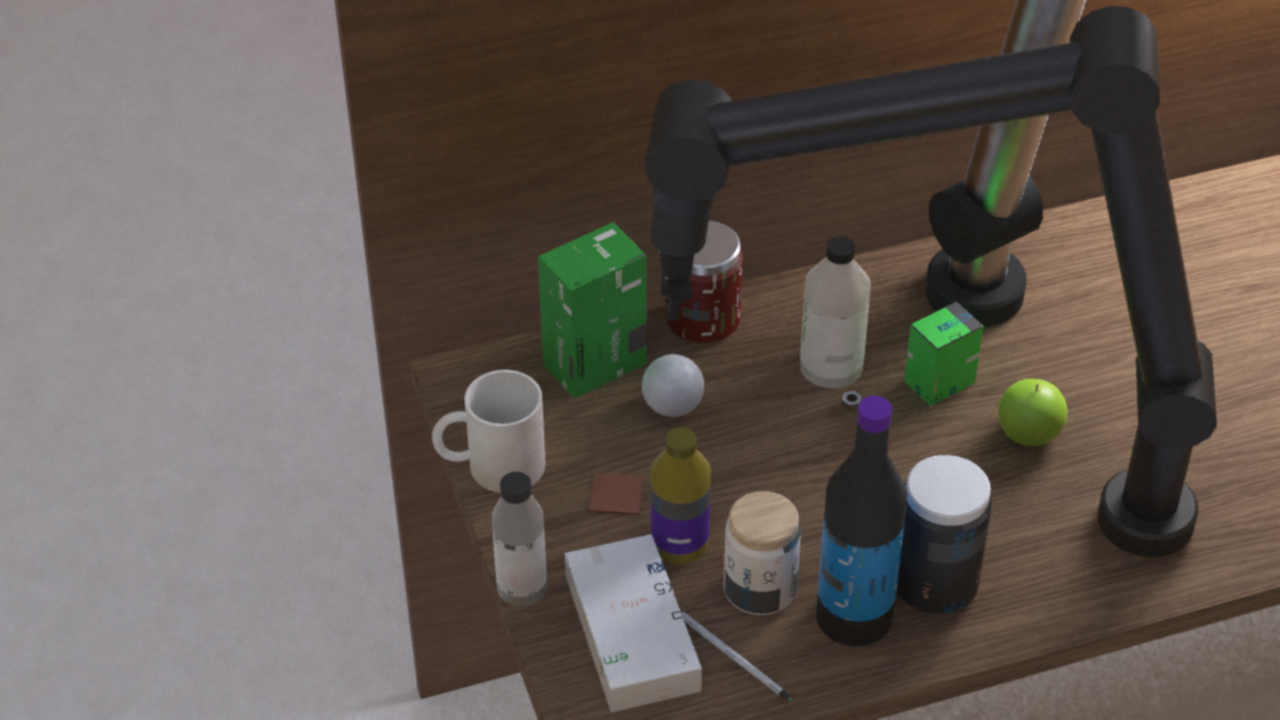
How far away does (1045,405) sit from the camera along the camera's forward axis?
240.4 centimetres

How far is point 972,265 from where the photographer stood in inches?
99.87

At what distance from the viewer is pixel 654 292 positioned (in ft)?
9.134

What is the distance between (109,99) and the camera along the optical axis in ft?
13.493

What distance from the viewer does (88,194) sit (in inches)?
154.85

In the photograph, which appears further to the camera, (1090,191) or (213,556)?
(213,556)

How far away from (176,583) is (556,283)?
1169mm

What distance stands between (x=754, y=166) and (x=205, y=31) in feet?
6.090

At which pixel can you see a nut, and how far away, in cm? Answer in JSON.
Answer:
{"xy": [853, 397], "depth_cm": 249.2}

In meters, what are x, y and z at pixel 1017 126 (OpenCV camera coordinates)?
(0.387, -0.240, 2.365)

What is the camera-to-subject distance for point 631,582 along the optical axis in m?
2.271

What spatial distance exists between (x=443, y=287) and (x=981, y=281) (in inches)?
24.25

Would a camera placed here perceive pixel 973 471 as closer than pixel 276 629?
Yes

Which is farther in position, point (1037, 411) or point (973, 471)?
point (1037, 411)

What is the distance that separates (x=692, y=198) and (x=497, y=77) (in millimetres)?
480

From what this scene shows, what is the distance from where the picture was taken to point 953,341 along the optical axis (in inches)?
95.87

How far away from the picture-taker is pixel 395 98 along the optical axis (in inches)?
96.52

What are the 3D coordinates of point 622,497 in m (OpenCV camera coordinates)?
(-0.018, 0.143, 2.395)
